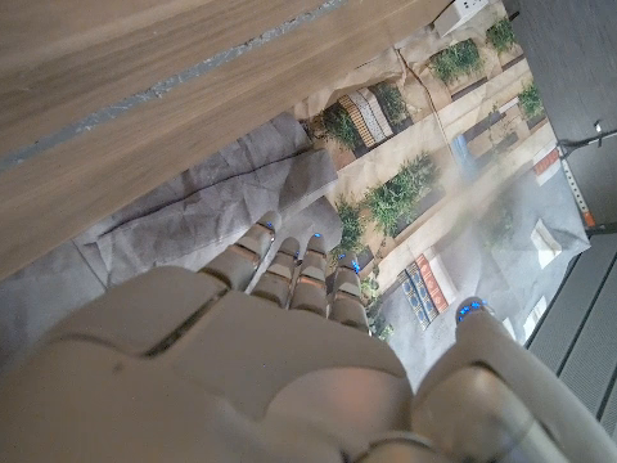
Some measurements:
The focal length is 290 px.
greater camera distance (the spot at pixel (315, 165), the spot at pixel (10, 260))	The spot at pixel (315, 165).
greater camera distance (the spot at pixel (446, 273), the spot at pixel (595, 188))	The spot at pixel (595, 188).
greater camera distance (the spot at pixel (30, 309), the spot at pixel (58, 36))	The spot at pixel (30, 309).
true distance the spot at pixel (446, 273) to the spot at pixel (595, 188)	81 inches.
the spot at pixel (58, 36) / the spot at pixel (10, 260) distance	13 inches.
